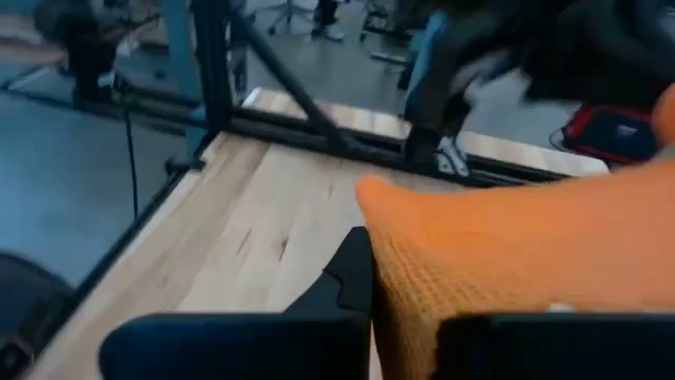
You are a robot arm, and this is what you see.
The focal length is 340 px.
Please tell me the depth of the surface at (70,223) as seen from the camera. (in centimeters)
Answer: 131.7 cm.
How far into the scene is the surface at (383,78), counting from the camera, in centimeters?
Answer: 264.3 cm.
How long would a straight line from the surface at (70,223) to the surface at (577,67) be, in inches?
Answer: 64.7 in.
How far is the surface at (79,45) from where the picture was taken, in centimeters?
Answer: 54.3 cm.
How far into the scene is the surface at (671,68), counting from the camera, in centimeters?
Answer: 16.3 cm.
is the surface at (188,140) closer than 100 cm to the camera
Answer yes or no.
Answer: Yes.
